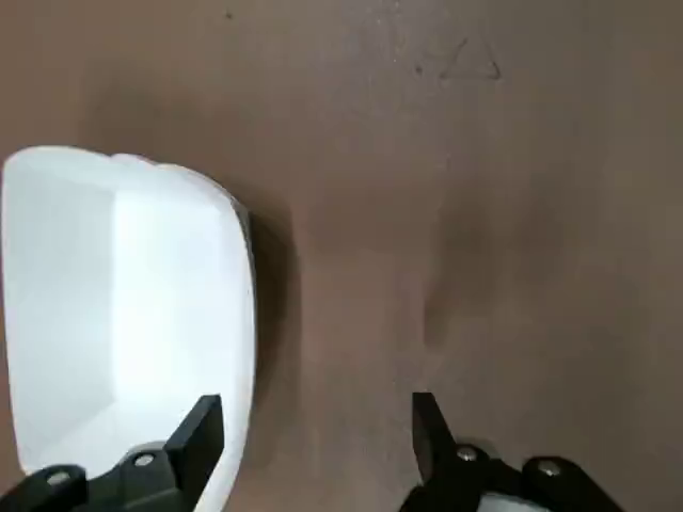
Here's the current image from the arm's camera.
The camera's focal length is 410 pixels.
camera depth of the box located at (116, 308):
8.0 inches
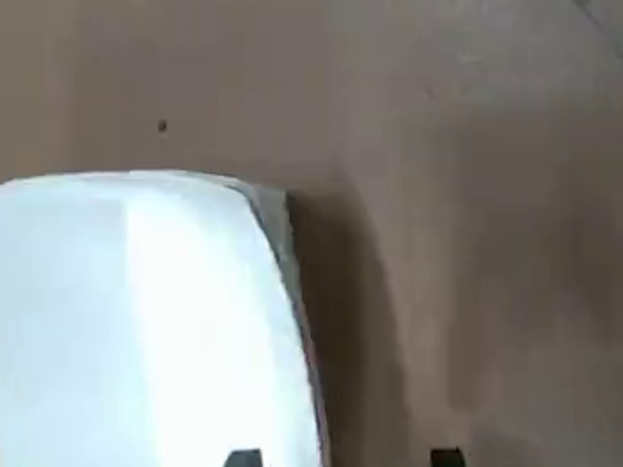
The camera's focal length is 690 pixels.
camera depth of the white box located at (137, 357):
6.3 inches
